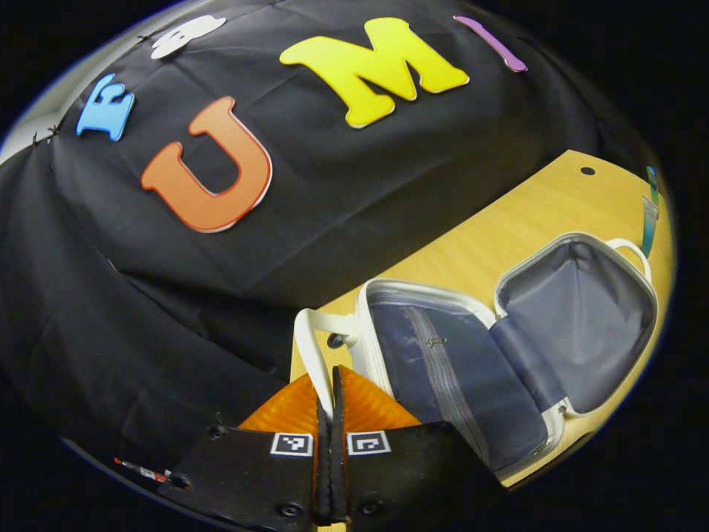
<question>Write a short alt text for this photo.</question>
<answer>Gripper holding an open case's handle</answer>
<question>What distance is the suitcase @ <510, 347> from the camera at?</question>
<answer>approx. 0.241 m</answer>
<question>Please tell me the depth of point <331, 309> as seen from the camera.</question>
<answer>approx. 0.574 m</answer>
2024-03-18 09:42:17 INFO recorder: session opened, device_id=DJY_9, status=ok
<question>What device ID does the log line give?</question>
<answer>DJY_9</answer>
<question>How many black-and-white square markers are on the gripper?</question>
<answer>Two</answer>
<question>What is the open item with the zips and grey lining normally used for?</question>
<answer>Carrying belongings</answer>
